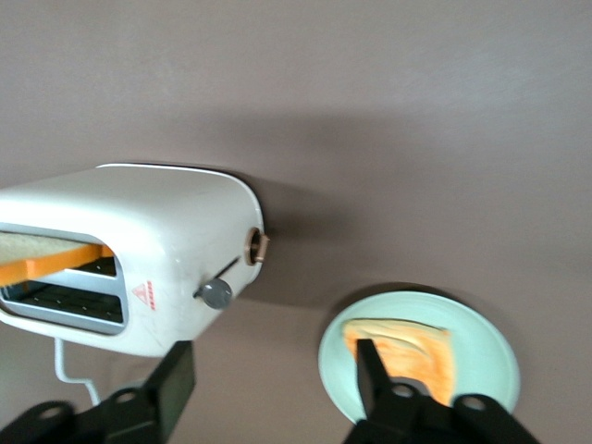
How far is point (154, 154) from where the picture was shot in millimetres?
411

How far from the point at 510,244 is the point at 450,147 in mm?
110

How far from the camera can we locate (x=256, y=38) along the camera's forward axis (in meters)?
0.34

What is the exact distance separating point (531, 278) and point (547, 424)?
0.17 metres

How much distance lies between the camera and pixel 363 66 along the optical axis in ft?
1.07

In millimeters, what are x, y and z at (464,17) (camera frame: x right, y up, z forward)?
(138, 173, 296)

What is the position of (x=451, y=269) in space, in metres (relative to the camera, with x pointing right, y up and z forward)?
(0.153, -0.047, 0.359)

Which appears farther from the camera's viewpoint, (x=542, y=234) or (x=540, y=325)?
(x=540, y=325)

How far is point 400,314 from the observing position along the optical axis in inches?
15.07

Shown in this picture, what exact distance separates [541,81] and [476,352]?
266 millimetres

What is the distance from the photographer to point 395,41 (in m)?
0.31

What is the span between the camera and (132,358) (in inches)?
20.52

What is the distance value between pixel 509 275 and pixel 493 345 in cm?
7.6

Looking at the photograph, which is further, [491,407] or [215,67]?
[215,67]

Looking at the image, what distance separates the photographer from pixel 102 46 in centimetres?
38.9

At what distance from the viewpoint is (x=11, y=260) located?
22.7cm

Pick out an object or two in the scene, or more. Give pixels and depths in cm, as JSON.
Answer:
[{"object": "small grey button", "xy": [218, 293], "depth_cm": 26.4}, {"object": "toaster", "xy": [129, 254], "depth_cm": 25.3}]
